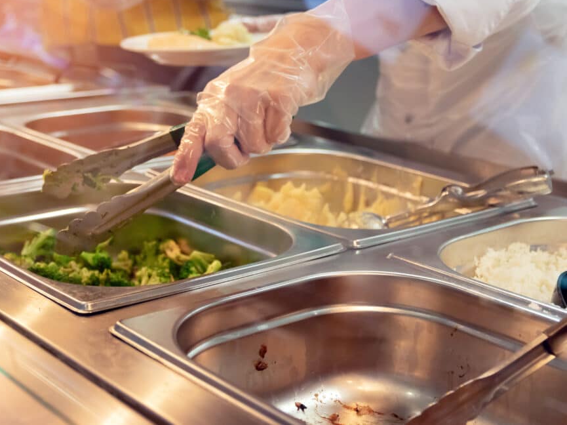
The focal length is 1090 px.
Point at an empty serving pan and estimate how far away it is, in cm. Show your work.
Location: (108, 124)
Edges: (26, 126), (189, 118)
Size in pixels = sqrt((189 - 26)**2 + (126 - 118)**2) = 163 px
Physical size ~ 21.6 cm
Depth = focal length * physical size / size in pixels = 1090 * 21.6 / 163 = 144.4 cm
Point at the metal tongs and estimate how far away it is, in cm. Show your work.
Location: (471, 196)
Edges: (362, 224), (550, 176)
Size in pixels = sqrt((550 - 362)**2 + (224 - 176)**2) = 194 px
Physical size ~ 19.7 cm
Depth = focal length * physical size / size in pixels = 1090 * 19.7 / 194 = 110.7 cm
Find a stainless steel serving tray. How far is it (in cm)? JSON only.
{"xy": [159, 222], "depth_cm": 112.0}
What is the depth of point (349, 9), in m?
1.01
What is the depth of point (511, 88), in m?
1.30
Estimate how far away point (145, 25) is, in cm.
185.5
